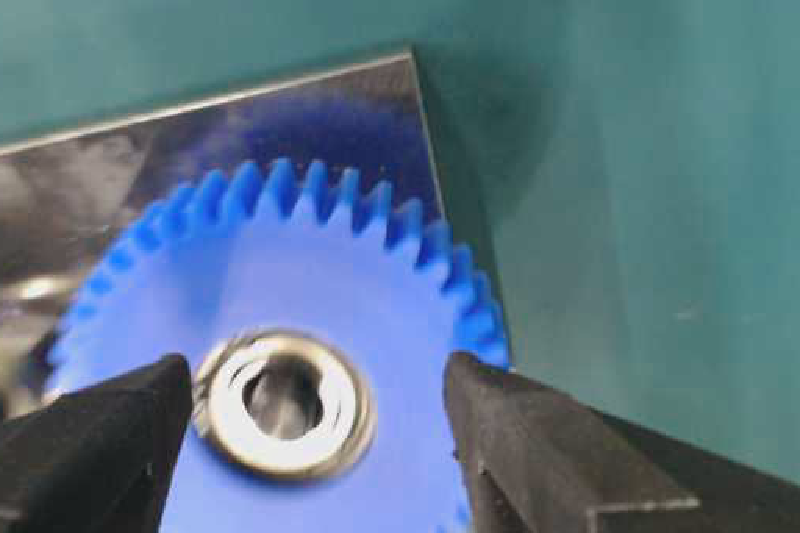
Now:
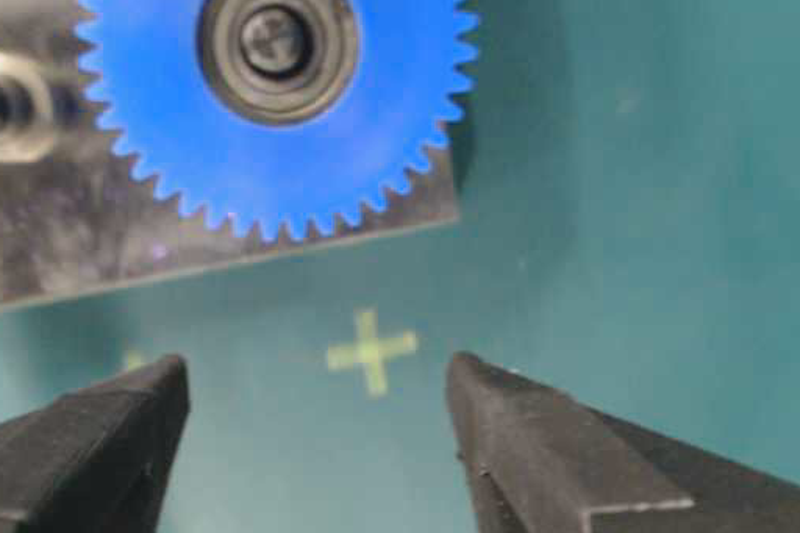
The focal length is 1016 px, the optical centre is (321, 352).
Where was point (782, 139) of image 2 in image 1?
out of view
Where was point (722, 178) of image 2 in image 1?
[798, 390]
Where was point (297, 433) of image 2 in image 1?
out of view
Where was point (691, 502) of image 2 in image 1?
on the gripper
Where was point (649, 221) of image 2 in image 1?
[711, 432]
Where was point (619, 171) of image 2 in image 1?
[681, 383]
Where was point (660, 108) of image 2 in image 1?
[732, 319]
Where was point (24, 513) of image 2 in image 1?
on the gripper
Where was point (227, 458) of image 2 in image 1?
out of view
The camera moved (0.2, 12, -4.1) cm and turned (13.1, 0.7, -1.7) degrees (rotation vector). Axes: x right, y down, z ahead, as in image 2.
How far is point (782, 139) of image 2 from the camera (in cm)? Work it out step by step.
In image 1: out of view, so can't triangulate
Depth ≈ 28.6 cm
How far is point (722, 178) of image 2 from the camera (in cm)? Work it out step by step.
In image 1: (798, 390)
Lens distortion: small
Without the rotation = (798, 390) rotated by (-13.1, -0.7, 1.7) degrees = (795, 643)
Disparity in y = 643 − 178 = 465 px
Pixels from centre = 643 − 352 = 291 px
Depth = (focal length × move down − pixels from centre × move ahead) ÷ disparity = (1016 × 12 − 291 × (-4.1)) ÷ 465 = (12192 − (-1193.1)) ÷ 465 = 13385.1 ÷ 465 = 28.8 cm
